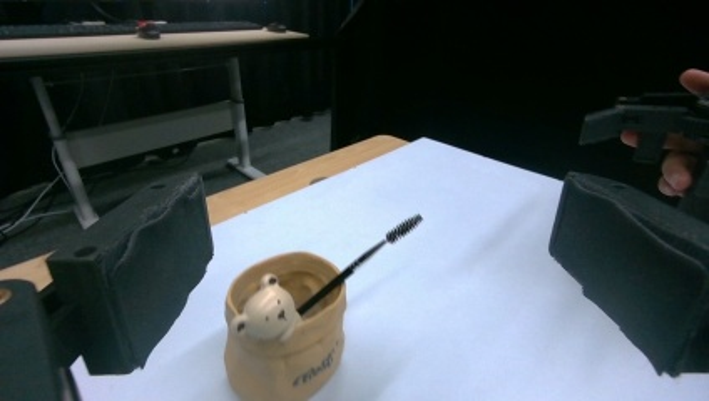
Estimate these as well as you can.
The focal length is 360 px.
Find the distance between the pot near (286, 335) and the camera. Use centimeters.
20.3cm
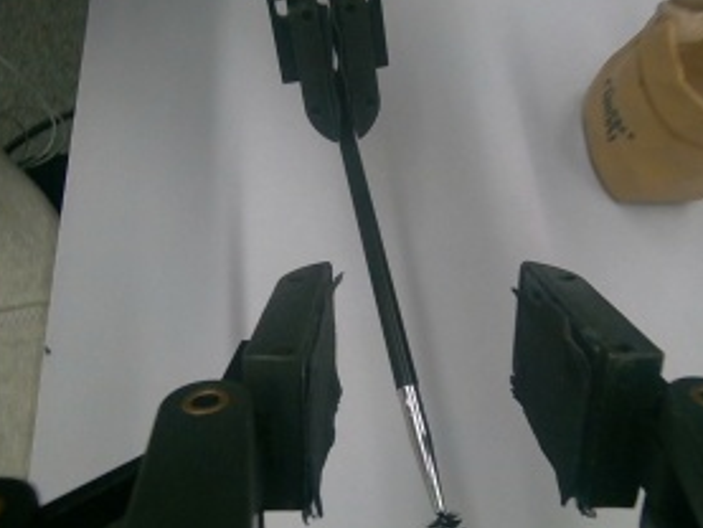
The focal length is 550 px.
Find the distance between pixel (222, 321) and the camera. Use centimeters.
24.4cm
